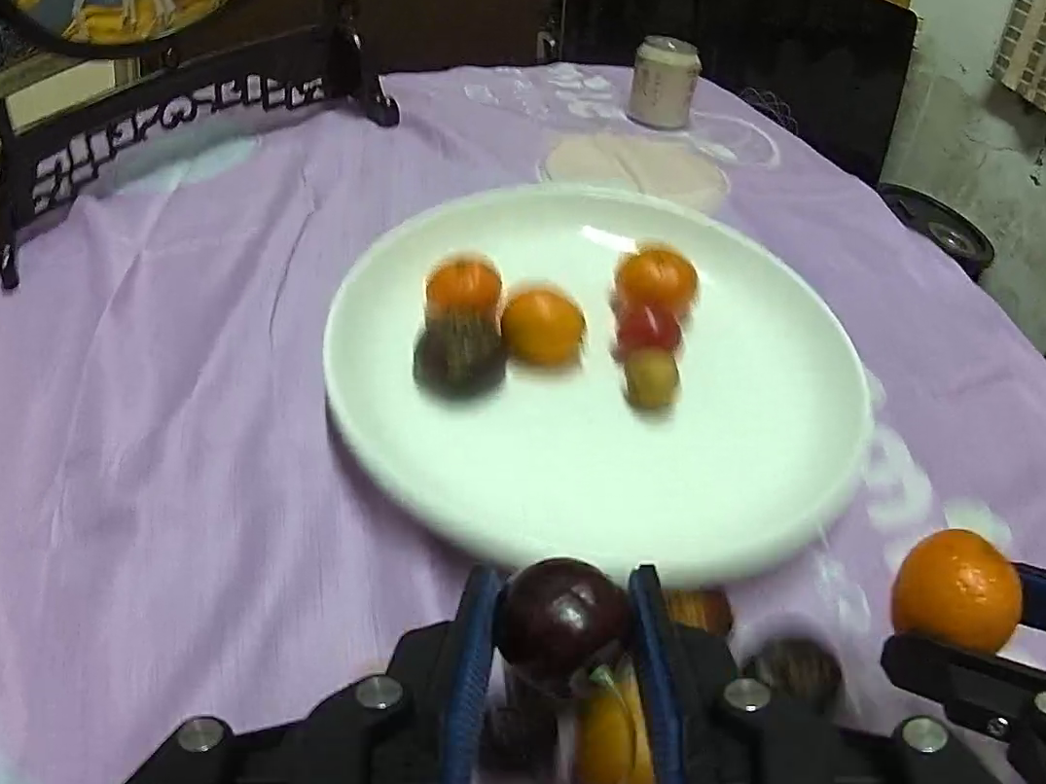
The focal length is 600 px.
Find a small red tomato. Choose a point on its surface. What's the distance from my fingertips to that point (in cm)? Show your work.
Where the fingertips would meet: pixel (557, 585), depth ~ 13.1 cm
Small red tomato: pixel (654, 327), depth ~ 27.6 cm
Forward = object depth - fingertip depth = 27.6 - 13.1 = 14.5 cm
Right of the fingertips ~ 4.5 cm
Down from the fingertips ~ -8.3 cm
Straight-line distance = sqrt(forward**2 + right**2 + down**2) = sqrt(14.5**2 + 4.5**2 + (-8.3)**2) = 17.3 cm
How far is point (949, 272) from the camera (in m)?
0.407
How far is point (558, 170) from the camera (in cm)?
44.3
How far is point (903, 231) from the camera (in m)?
0.441
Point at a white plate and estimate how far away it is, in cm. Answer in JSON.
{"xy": [713, 489], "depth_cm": 24.6}
